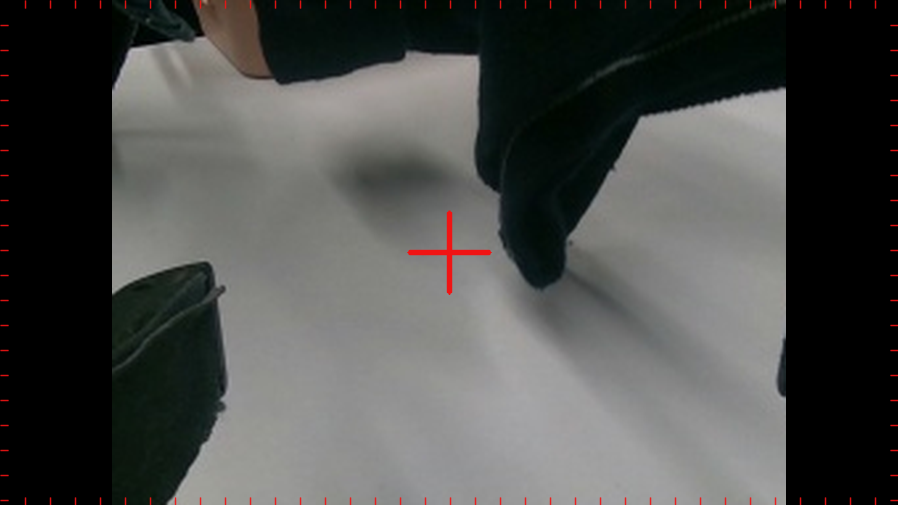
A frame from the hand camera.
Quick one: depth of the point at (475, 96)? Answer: 417 millimeters
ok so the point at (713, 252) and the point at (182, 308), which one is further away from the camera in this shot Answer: The point at (713, 252)
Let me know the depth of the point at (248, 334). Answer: 230 millimeters
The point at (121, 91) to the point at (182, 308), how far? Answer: 442 millimeters
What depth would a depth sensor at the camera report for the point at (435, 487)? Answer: 173 millimeters
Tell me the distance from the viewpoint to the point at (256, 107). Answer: 411 millimeters
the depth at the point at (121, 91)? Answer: 437 millimeters
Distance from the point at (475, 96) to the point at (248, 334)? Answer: 258 millimeters
